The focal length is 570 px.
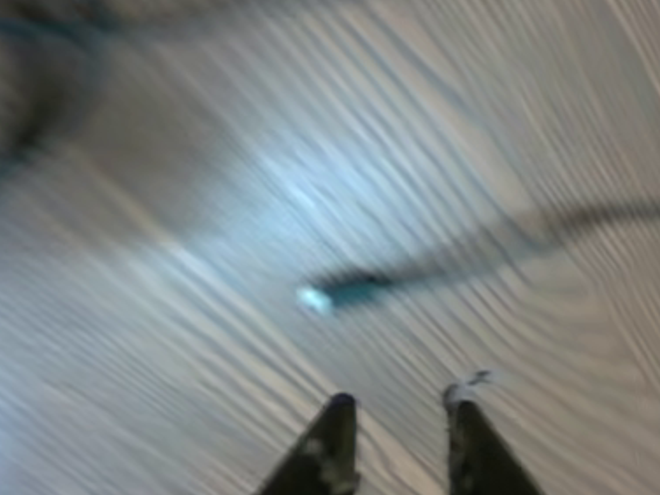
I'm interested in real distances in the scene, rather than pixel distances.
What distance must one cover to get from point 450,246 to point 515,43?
0.308ft

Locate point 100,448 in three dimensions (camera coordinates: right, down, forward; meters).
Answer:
(-0.086, 0.076, 0.233)

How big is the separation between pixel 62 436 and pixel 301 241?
0.11 meters

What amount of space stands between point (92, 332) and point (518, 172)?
18.6 cm

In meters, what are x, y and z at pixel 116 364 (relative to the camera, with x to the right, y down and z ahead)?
(-0.078, 0.043, 0.226)

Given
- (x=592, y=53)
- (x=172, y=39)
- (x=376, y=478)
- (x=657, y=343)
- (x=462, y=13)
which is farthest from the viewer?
(x=657, y=343)

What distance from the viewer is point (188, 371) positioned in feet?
0.77

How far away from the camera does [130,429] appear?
23.4 cm

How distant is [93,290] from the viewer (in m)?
0.22

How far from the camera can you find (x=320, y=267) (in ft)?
0.78

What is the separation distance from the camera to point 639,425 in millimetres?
322

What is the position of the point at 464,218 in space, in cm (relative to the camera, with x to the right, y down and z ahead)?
(6.1, -1.3, 25.1)

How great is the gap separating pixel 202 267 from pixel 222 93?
0.07 m

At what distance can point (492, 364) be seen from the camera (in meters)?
0.28

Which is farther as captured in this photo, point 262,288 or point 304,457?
point 262,288

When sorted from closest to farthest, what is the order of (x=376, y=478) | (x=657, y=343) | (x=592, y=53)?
(x=592, y=53) → (x=376, y=478) → (x=657, y=343)

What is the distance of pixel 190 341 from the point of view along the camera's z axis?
23.1 cm

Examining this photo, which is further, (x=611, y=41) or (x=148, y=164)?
(x=611, y=41)

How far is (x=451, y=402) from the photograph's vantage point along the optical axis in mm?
276

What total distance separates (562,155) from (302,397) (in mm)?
162

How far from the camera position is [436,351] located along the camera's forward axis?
0.870 feet

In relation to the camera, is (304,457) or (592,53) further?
(592,53)

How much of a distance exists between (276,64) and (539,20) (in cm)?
11.8
